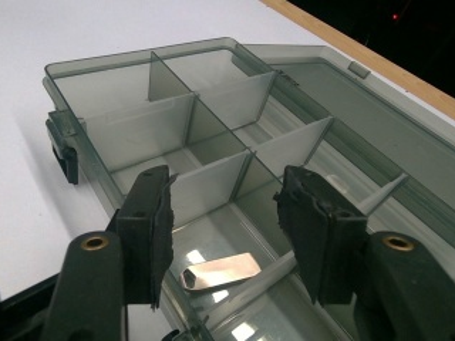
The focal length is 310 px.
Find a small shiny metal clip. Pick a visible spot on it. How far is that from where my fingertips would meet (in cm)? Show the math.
Where the fingertips would meet: pixel (224, 188), depth ≈ 11.2 cm
Small shiny metal clip: pixel (221, 272), depth ≈ 14.2 cm
Forward = object depth - fingertip depth = 14.2 - 11.2 = 3.0 cm
Right of the fingertips ≈ 0.1 cm
Down from the fingertips ≈ 4.0 cm
Distance = √(forward² + right² + down²) = √(3.0² + 0.1² + 4.0²) = 5.0 cm
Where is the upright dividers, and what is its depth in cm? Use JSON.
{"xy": [205, 182], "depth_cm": 14.2}
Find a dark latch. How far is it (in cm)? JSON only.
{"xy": [67, 152], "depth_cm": 14.5}
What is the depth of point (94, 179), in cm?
14.7
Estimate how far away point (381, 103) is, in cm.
27.0
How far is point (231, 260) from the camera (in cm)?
14.7
